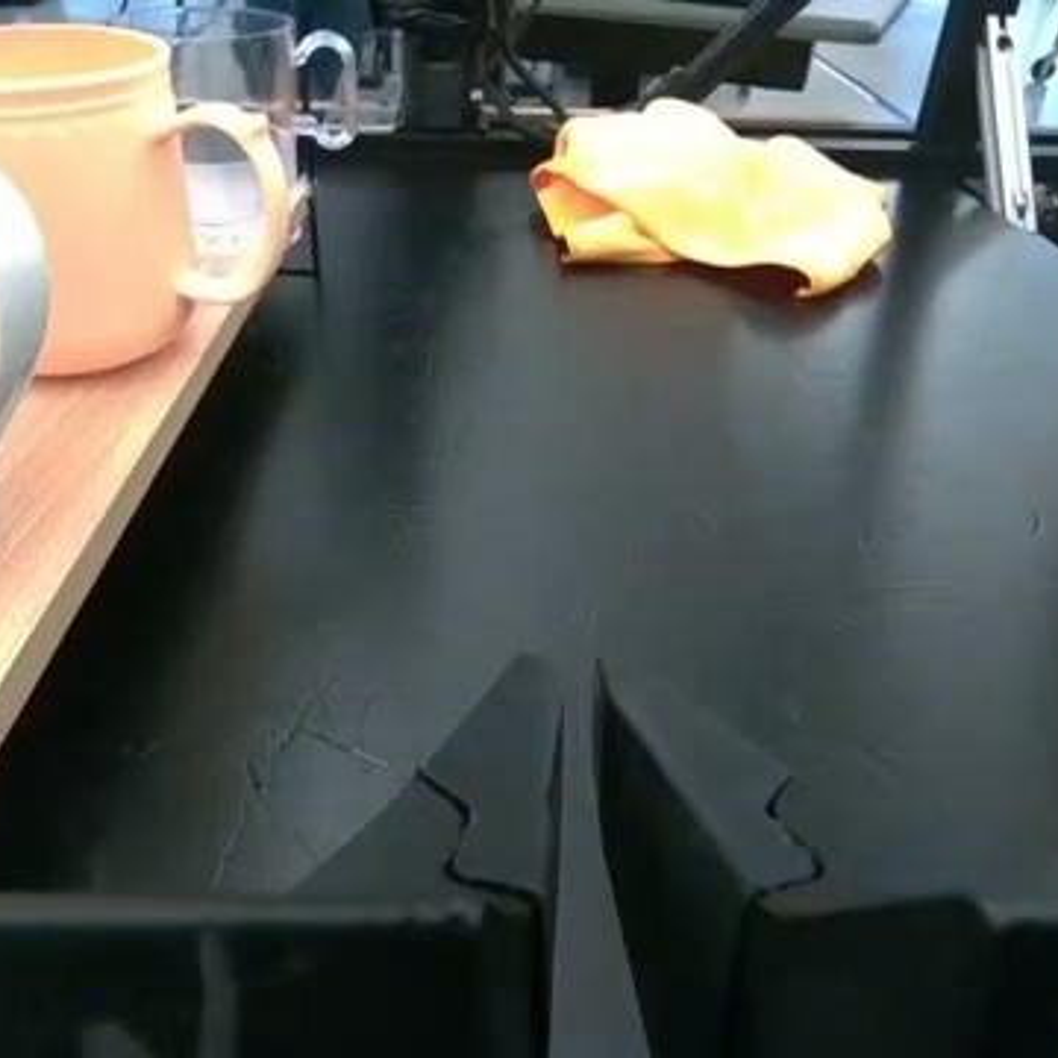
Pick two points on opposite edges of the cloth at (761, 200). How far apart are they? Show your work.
Actual size ≈ 20.4 cm
Edges: (536, 167), (888, 220)
Apparent size = √((888 − 536)² + (220 − 167)²) = 356 px
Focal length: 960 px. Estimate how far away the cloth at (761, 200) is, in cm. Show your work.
Distance from the camera = focal length × actual size / apparent size = 960 × 20.4 / 356 = 55.0 cm
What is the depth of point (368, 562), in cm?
30.7
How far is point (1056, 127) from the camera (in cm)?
75.9
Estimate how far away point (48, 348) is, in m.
0.265
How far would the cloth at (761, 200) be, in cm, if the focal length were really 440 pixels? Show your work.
Distance from the camera = focal length × actual size / apparent size = 440 × 20.4 / 356 = 25.2 cm
